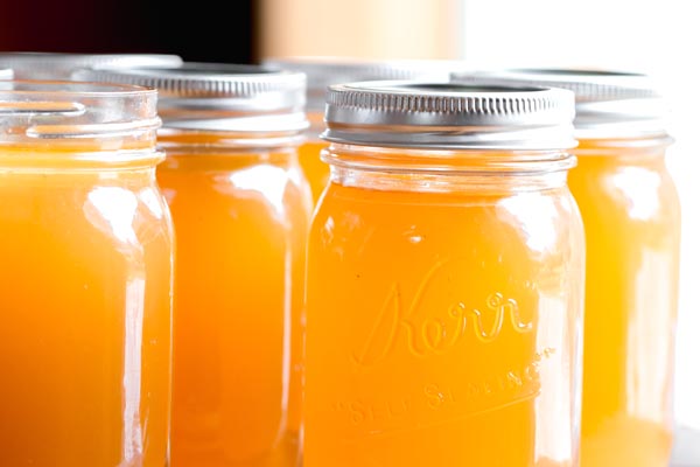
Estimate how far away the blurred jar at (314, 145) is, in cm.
82.4
